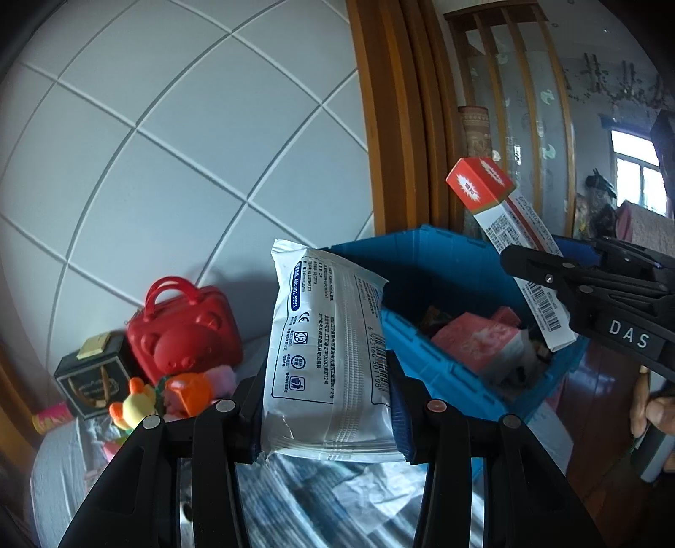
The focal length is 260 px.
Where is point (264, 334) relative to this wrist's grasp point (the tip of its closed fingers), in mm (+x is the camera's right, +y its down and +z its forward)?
(-230, 124, 722)

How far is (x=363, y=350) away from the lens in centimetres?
10.0

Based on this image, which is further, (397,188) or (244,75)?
(397,188)

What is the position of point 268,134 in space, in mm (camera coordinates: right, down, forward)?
(-194, -460, 666)

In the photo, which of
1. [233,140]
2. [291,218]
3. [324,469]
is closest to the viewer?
[324,469]

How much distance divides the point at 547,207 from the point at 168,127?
1727 millimetres

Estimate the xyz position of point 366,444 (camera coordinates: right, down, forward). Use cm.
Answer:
(1.2, 5.7, 8.2)

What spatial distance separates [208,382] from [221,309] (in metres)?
0.187

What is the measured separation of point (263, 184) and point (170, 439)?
30.00 inches

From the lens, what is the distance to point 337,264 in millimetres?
129

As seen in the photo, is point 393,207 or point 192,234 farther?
point 393,207

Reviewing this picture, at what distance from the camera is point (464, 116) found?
965mm

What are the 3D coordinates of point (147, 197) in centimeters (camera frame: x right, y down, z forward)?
(-49.8, -24.5, 54.0)

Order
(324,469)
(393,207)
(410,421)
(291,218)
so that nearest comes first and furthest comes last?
1. (410,421)
2. (324,469)
3. (291,218)
4. (393,207)

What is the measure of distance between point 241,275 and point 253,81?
2.027 ft

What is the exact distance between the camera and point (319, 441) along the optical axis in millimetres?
77

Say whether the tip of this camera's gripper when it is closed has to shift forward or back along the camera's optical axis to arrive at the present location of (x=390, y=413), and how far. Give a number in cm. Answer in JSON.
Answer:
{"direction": "back", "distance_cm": 4.3}

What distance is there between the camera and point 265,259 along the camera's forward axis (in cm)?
79.2

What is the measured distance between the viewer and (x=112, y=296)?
54.7 cm

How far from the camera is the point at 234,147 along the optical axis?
630 mm

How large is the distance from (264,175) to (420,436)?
78.0cm

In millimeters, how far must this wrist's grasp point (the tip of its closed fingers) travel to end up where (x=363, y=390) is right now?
43

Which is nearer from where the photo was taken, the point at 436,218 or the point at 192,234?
the point at 192,234

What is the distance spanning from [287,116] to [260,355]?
2.439 feet

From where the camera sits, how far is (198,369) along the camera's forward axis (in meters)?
0.579

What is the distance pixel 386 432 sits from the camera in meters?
0.085

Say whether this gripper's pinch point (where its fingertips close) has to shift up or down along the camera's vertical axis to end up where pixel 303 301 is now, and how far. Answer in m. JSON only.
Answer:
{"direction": "up", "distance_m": 0.029}
